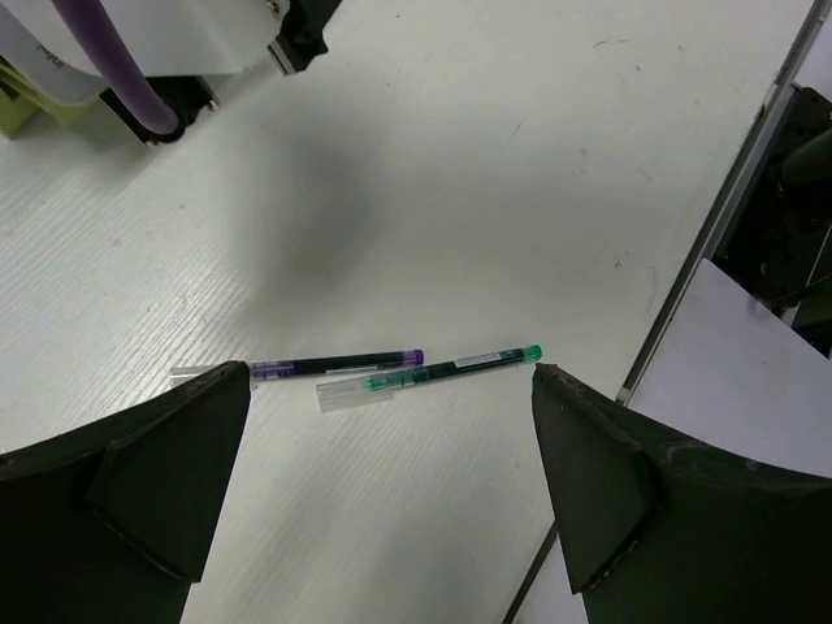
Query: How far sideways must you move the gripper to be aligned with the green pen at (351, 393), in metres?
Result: Left by 0.027 metres.
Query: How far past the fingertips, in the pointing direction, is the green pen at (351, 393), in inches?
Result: 2.8 inches.
